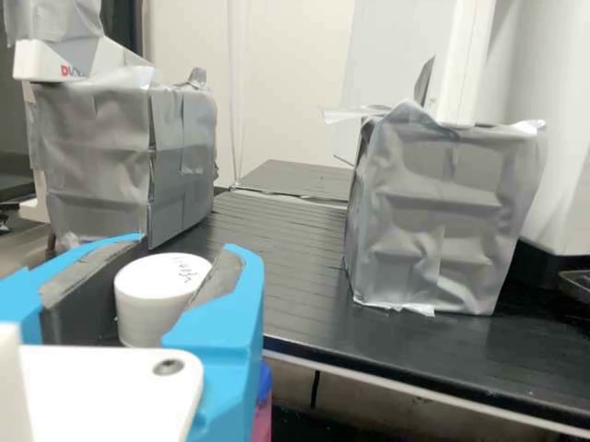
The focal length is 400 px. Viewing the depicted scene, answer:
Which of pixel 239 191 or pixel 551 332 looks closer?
pixel 551 332

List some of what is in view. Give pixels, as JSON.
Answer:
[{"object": "white cap", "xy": [157, 286]}]

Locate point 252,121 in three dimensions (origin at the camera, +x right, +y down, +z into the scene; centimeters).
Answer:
(-13.0, -27.8, 111.8)

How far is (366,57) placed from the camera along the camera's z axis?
450 millimetres

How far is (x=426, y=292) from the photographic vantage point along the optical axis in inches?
9.76

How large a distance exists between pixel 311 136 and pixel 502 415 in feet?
3.146

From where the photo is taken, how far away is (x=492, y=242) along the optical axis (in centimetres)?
23.6

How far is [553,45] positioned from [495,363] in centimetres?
19.1

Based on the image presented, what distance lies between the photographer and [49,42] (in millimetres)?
260

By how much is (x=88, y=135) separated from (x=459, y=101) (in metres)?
0.236

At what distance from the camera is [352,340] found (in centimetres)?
21.4

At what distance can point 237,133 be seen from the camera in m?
1.133

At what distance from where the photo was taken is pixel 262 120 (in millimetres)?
1110

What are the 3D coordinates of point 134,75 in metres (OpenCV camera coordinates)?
(-0.106, -0.094, 0.261)

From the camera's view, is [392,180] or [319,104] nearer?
[392,180]

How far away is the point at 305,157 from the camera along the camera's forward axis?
1.107m

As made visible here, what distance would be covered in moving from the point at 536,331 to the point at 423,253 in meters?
0.080

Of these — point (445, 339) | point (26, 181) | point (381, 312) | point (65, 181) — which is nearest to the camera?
point (445, 339)
